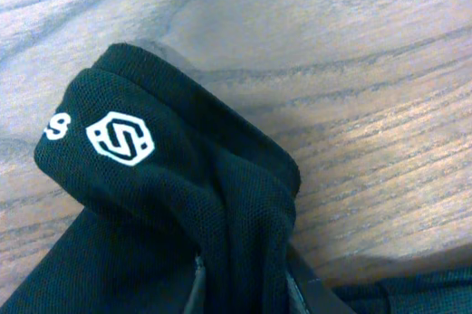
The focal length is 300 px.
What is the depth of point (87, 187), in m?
0.101
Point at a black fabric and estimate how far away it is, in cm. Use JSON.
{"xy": [197, 201], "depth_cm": 10.0}
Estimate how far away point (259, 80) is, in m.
0.118
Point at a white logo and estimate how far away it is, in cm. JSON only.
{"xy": [120, 137], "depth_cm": 10.1}
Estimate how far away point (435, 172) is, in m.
0.108
